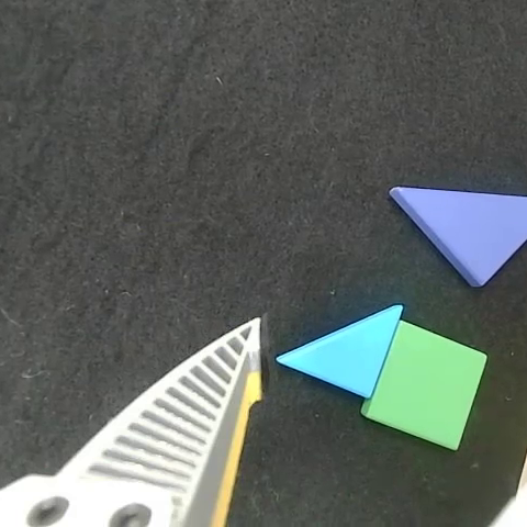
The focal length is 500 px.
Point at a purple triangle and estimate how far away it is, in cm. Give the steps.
Position in the image: (480, 227)
Edge pixels: (468, 282), (475, 192)
Size in the image = √((475 − 468)² + (282 − 192)²) = 90 px
True size ≈ 3.2 cm
Depth = focal length × true size ÷ size in the image = 500 × 3.2 ÷ 90 = 17.8 cm
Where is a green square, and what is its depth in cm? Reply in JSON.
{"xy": [425, 382], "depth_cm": 16.9}
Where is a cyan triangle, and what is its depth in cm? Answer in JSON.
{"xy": [348, 350], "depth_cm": 16.6}
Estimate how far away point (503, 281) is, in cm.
18.6
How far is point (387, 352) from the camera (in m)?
0.168
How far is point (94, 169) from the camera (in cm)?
16.6
